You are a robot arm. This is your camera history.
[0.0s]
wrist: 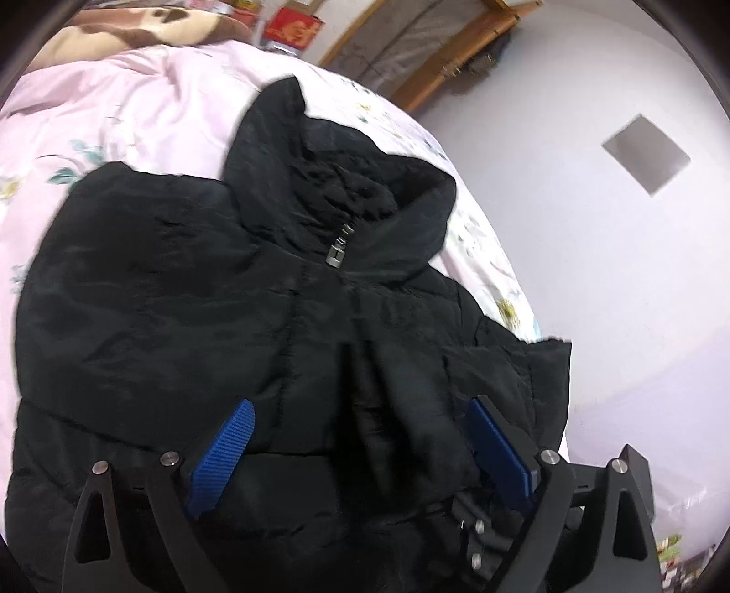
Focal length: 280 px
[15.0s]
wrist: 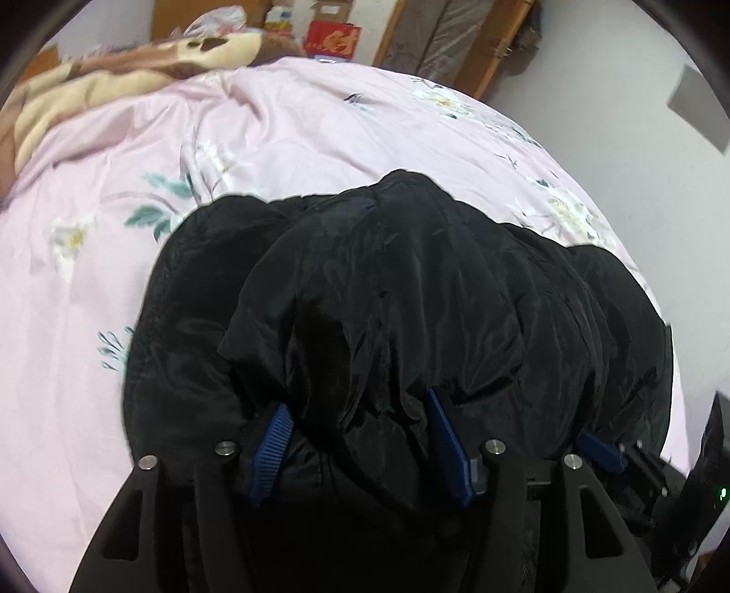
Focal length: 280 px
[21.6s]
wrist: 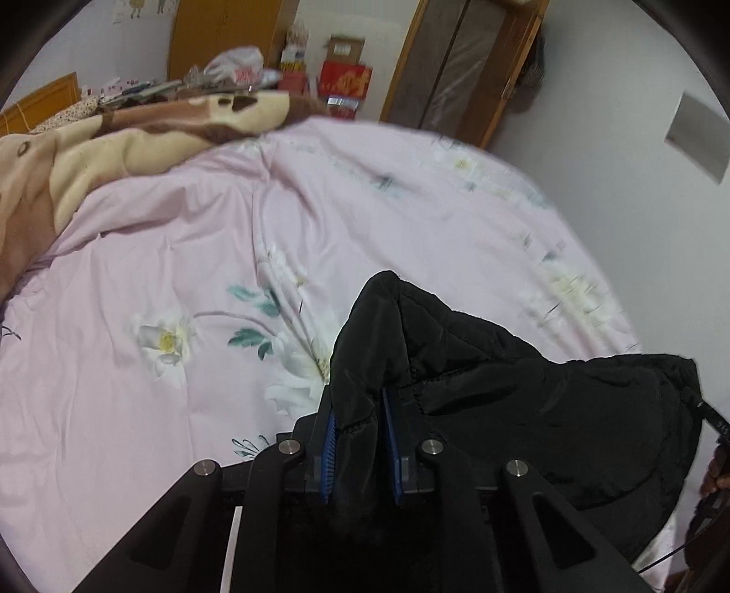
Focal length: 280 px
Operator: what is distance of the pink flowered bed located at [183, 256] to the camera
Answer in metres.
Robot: 0.314 m
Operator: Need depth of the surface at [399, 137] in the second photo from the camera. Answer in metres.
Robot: 0.332 m
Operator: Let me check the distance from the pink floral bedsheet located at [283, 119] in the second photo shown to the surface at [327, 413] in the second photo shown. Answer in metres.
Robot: 0.370 m
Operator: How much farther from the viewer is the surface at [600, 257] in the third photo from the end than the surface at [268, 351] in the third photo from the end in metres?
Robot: 0.682 m
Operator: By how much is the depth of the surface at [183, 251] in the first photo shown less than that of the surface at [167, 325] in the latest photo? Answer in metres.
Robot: 0.115 m
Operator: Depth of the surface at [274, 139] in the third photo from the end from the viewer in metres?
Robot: 0.230 m
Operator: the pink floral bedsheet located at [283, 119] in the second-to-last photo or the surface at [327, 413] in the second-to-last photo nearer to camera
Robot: the surface at [327, 413] in the second-to-last photo
